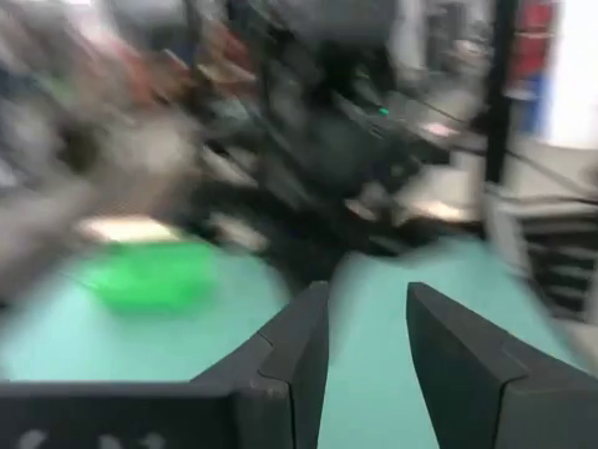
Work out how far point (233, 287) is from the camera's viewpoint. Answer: Roughly 64.3cm from the viewpoint.
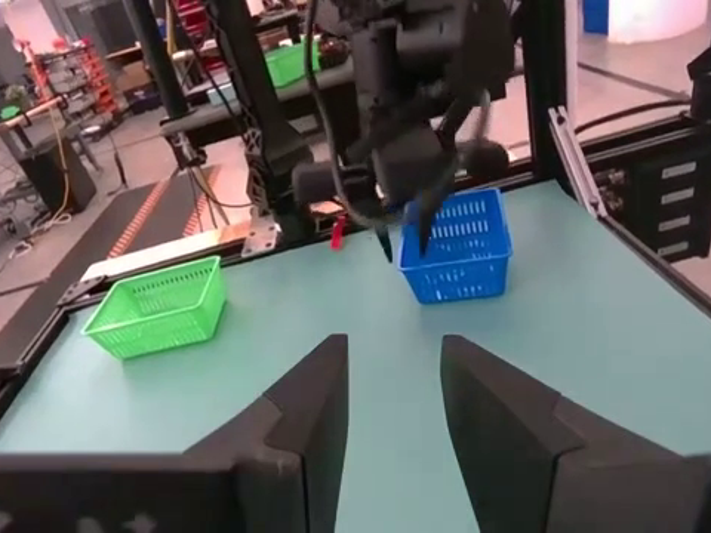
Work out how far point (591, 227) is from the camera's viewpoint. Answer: Roughly 55.6cm from the viewpoint.
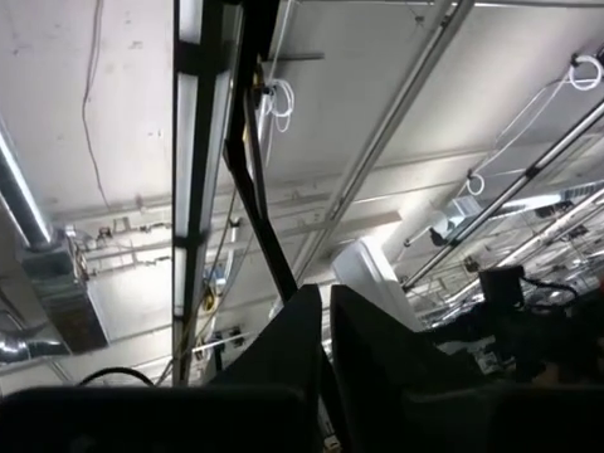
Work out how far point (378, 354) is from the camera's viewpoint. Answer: Roughly 6.8cm from the viewpoint.
